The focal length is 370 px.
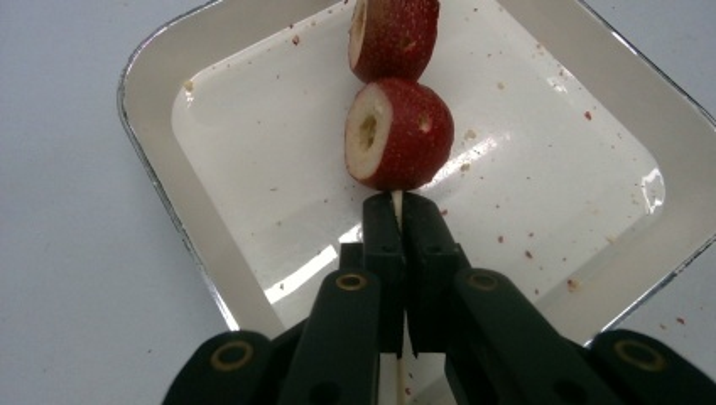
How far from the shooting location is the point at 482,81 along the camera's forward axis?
5.28 inches

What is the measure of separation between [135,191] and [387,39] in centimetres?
9.4

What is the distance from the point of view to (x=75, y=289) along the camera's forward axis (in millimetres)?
110

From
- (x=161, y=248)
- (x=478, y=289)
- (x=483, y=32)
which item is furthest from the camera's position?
(x=483, y=32)

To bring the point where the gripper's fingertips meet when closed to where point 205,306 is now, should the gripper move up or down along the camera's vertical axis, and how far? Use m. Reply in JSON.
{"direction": "down", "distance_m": 0.024}

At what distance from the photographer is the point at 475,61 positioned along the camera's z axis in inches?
5.40

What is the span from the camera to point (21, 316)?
0.352 ft

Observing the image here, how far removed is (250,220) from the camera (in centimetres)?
11.6

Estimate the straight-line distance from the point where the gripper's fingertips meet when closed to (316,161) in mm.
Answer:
33

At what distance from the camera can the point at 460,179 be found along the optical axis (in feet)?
0.40

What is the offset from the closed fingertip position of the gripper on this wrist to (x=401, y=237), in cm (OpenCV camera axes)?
(0.1, 0.1, -2.2)

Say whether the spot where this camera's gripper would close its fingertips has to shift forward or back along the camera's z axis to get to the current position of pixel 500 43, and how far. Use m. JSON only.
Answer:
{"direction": "forward", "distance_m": 0.027}

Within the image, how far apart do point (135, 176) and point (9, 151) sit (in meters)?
0.05

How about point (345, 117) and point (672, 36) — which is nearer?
point (345, 117)

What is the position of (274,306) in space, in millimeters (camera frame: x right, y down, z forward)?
(-25, 30, 107)

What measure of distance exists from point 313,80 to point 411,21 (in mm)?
51

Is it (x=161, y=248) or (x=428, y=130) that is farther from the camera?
(x=161, y=248)

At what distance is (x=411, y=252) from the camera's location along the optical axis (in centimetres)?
8.2

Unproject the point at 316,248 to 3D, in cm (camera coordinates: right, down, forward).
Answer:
(-1.3, 1.4, 11.3)

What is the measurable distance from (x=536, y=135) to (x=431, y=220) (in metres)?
0.07

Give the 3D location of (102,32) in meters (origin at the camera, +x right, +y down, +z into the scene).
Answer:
(-0.100, -0.066, 0.142)

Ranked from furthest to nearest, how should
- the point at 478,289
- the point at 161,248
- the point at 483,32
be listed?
1. the point at 483,32
2. the point at 161,248
3. the point at 478,289

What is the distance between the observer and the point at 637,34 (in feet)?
0.48

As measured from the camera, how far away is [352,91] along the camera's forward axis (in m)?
0.13

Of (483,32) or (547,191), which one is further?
(483,32)

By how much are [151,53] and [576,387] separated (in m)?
0.14

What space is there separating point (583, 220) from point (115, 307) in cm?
14.8
